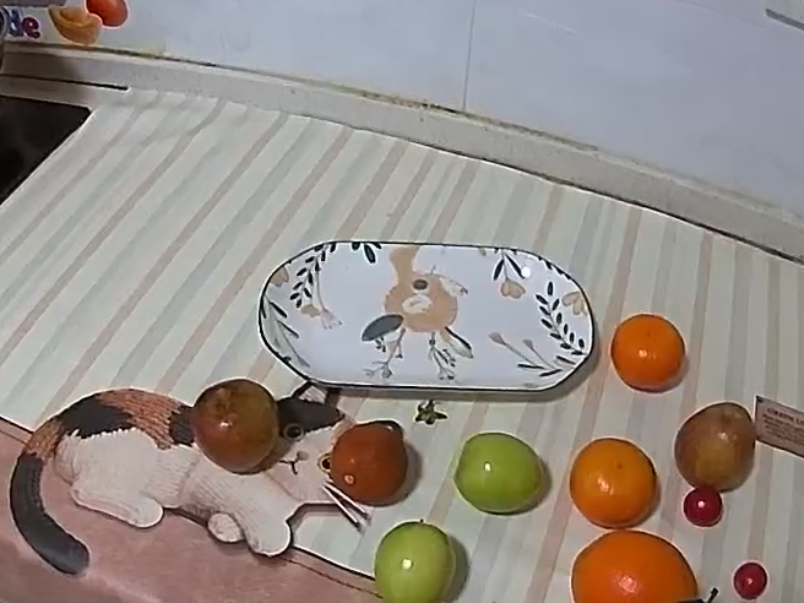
If the green apple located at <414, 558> were pushed straight away from the large orange located at <625, 580>, which way would it move from the camera's view, left or right?

Left

True or false: the green apple is not larger than the floral plate located at <353, 314> in real life?

True

Tracing a straight line with your finger from the green apple toward the large orange located at <625, 580>, do you move right or left?

Right

Would it be wrong to call the floral plate located at <353, 314> the smaller one compared with the green apple?

Yes

